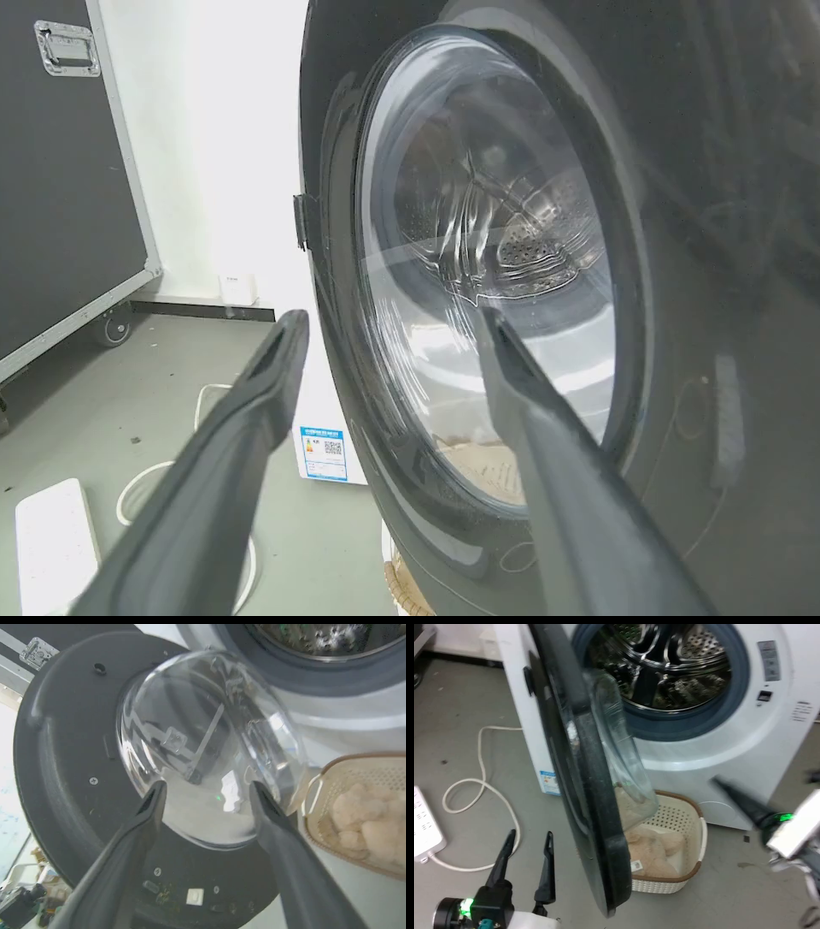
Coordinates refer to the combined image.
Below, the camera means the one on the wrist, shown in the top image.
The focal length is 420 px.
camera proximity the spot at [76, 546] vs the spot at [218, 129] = The spot at [76, 546].
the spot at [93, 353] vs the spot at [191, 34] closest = The spot at [191, 34].
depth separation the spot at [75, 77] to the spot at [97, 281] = 0.127 meters.
